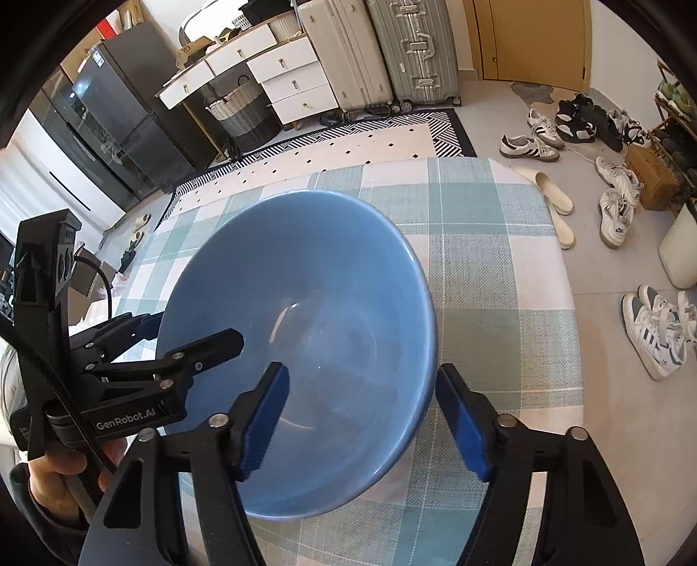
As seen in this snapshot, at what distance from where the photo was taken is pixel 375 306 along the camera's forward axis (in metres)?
0.18

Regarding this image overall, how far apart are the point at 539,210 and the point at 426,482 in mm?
280

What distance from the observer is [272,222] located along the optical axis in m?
0.18

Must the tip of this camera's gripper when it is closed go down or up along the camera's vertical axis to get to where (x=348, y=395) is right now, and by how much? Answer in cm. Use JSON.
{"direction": "down", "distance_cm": 3.3}

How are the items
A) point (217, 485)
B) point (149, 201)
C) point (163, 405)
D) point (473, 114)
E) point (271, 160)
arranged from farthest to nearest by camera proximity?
point (149, 201) → point (271, 160) → point (473, 114) → point (163, 405) → point (217, 485)

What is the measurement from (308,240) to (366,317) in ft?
0.23

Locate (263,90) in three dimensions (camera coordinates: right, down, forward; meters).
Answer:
(-0.633, -1.369, 1.249)

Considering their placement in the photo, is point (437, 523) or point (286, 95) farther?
point (286, 95)

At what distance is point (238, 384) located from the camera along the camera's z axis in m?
0.19

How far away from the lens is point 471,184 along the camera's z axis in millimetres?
266

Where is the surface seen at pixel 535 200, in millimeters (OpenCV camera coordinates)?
(193, -111, 234)

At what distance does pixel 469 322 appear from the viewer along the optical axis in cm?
20.7

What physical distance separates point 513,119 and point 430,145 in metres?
0.56

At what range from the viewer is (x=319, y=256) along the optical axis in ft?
0.62

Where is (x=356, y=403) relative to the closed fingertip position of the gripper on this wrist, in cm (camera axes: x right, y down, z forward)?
(-0.4, 3.7, 5.4)

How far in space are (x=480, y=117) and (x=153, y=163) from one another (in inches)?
91.55

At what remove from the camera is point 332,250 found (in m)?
0.18

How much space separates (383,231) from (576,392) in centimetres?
19.6

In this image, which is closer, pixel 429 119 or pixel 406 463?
pixel 406 463

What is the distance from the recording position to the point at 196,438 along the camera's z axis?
0.207 ft

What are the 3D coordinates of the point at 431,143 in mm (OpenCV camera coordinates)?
(319, -715, 1034)

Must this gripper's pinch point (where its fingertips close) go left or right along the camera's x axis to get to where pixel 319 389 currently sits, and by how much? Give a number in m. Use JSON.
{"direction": "left", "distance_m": 0.033}

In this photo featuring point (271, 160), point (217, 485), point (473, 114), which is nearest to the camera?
point (217, 485)

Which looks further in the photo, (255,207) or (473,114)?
(473,114)

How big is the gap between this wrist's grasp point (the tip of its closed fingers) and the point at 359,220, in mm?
85

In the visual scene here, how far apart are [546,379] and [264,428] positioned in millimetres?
200

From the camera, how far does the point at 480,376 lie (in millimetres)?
186
